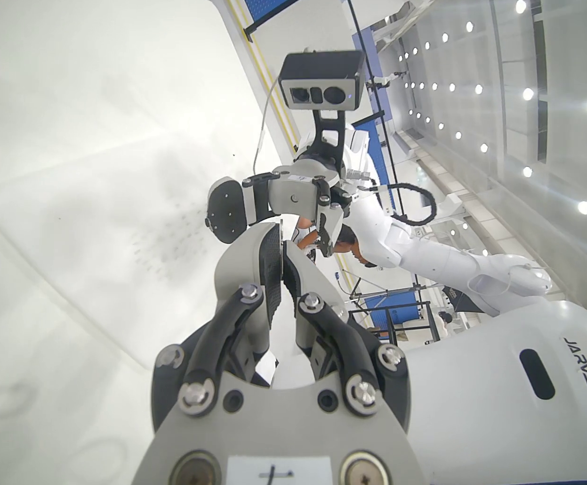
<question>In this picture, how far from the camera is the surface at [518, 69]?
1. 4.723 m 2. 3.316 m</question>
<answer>2.</answer>
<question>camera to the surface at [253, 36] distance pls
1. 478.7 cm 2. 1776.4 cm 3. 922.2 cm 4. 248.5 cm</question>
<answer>4.</answer>
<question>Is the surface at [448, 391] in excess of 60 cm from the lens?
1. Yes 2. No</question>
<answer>2.</answer>
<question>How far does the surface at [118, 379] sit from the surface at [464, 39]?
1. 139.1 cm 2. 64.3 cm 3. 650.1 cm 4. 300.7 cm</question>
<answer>3.</answer>
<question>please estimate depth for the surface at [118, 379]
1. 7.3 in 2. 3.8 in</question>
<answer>1.</answer>
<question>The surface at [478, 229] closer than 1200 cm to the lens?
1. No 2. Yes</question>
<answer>2.</answer>
